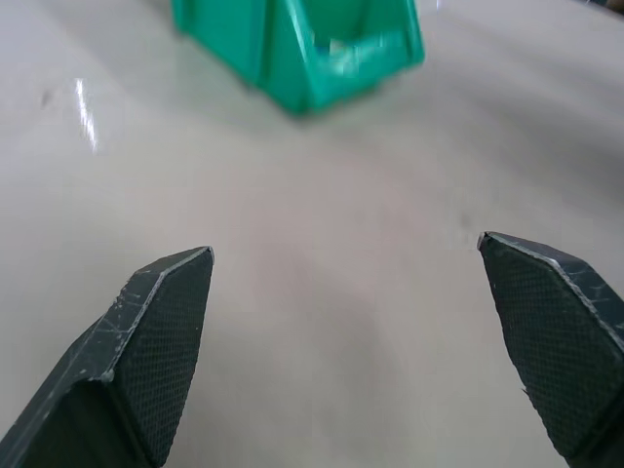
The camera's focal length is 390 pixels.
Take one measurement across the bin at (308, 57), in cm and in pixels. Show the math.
True size ~ 14.7 cm
Opposite edges: (219, 57), (423, 57)
Apparent size = 423 - 219 = 204 px
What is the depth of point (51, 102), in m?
0.21
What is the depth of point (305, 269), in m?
0.16
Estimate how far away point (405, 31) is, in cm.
27.3
